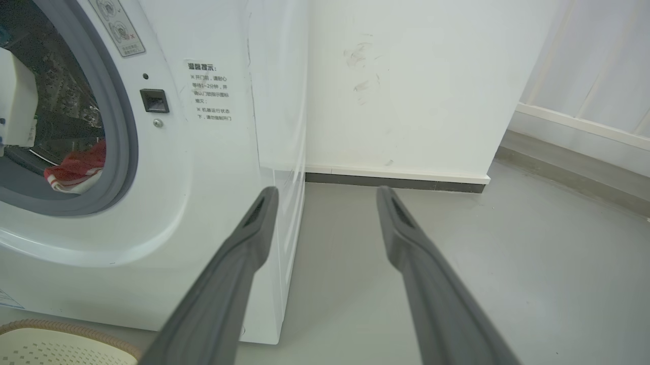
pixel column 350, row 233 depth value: 76.8 centimeters.
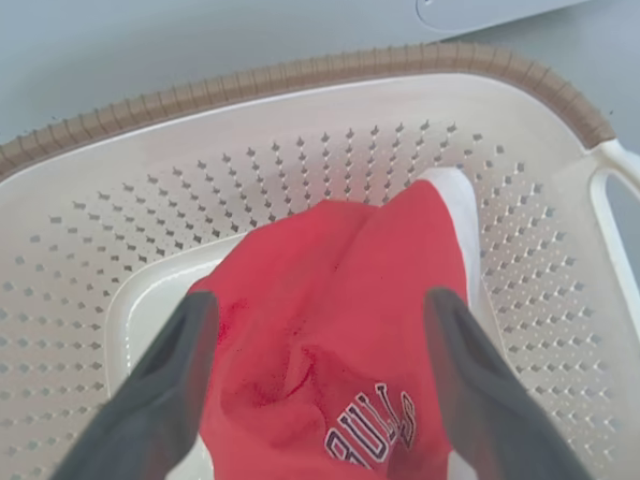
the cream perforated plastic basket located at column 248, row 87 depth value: 22.3 centimeters.
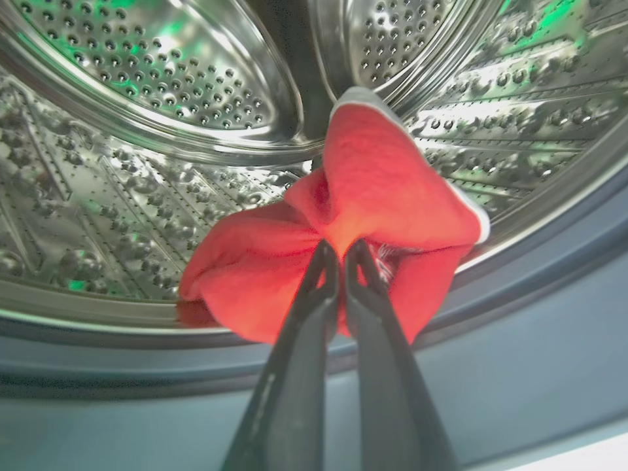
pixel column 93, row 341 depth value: 15.0 centimeters.
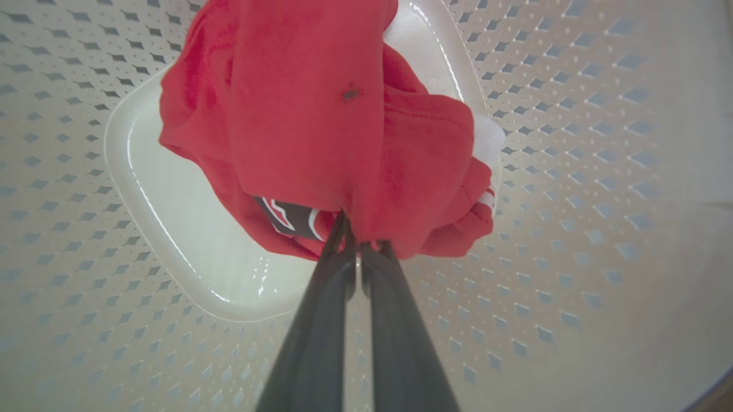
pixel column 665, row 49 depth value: 8.7 centimeters.
